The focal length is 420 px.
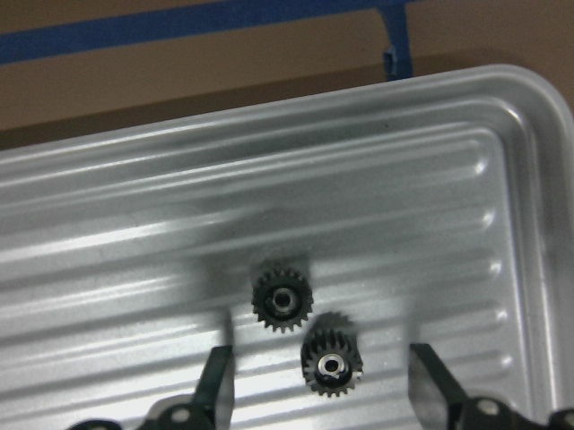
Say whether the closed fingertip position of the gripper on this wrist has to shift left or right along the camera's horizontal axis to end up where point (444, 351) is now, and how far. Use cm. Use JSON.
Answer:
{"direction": "right", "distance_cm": 4.7}

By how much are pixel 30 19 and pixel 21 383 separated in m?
0.129

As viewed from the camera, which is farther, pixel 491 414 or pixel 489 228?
pixel 489 228

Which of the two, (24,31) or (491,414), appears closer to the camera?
(491,414)

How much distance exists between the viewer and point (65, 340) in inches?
5.90

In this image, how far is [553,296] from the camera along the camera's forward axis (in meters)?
0.155

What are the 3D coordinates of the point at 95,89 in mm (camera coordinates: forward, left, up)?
(145, 67, 44)

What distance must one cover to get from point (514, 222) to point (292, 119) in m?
0.090

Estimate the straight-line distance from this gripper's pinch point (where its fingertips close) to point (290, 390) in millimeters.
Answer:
14

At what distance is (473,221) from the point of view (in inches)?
6.02

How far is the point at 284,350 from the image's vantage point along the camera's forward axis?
0.155 meters

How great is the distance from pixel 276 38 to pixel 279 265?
3.16 inches

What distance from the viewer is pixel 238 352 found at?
15.4 cm

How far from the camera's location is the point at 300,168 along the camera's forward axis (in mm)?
147

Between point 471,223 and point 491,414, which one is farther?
point 471,223

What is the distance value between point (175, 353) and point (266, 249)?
51mm

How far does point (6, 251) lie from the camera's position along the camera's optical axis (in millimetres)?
145

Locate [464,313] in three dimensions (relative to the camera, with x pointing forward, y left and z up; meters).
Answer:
(0.157, -0.066, -0.037)

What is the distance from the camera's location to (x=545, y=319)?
6.19 inches

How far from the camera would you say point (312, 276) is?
15.2 centimetres

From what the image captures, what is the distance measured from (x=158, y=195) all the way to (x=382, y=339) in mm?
97

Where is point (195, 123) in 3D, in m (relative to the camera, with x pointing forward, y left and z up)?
(0.140, 0.031, 0.031)

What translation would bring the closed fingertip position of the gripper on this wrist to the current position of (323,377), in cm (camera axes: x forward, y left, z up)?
(-1.3, 0.0, 0.1)

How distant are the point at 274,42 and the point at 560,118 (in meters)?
0.102
